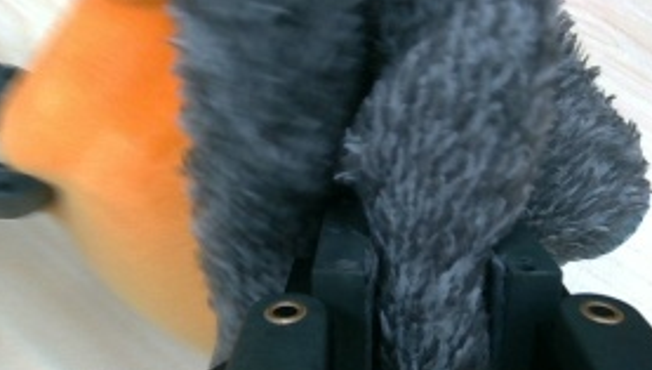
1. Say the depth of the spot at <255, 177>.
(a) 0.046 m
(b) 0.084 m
b
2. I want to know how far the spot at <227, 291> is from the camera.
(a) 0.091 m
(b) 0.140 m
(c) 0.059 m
a
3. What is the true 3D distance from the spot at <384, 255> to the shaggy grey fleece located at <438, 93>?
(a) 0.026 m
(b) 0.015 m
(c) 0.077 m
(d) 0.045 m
a
